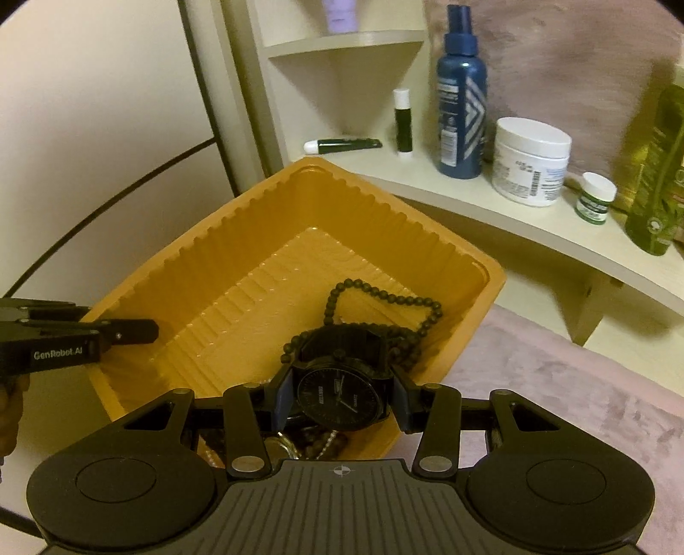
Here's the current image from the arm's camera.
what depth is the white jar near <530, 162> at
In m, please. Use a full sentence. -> The distance between the lens and the white jar near <530, 162> is 0.181 m.
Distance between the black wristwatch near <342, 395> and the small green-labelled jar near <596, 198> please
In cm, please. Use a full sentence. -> Between the black wristwatch near <342, 395> and the small green-labelled jar near <596, 198>, the distance is 22.6 cm.
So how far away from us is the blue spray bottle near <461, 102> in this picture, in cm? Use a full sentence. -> From the viewpoint of this photo, the blue spray bottle near <461, 102> is 19.7 cm away.
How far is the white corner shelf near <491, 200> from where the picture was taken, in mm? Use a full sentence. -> In this image, the depth of the white corner shelf near <491, 200> is roughly 217 mm.
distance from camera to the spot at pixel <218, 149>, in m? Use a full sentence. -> The camera sees the spot at pixel <218, 149> at a depth of 0.488 m.
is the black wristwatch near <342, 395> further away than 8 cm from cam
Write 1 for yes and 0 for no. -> 1
